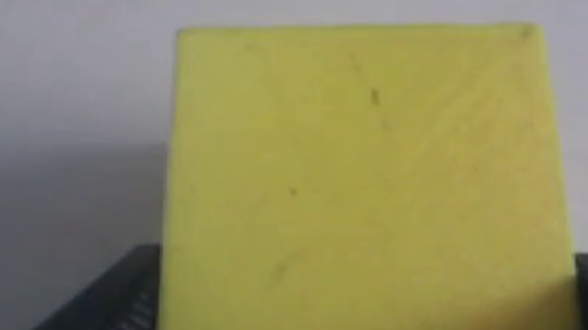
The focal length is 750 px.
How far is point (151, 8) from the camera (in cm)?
18.8
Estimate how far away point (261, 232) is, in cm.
9.8
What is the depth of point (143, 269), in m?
0.102
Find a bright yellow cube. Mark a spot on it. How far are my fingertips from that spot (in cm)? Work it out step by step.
Where the fingertips would meet: pixel (379, 305), depth ≈ 12.0 cm
Bright yellow cube: pixel (369, 252), depth ≈ 9.8 cm
Ahead = object depth - fingertip depth = 9.8 - 12.0 = -2.2 cm
Right of the fingertips ≈ -0.2 cm
Down from the fingertips ≈ -1.3 cm
Straight-line distance = √(ahead² + right² + down²) = √((-2.2)² + (-0.2)² + (-1.3)²) = 2.6 cm
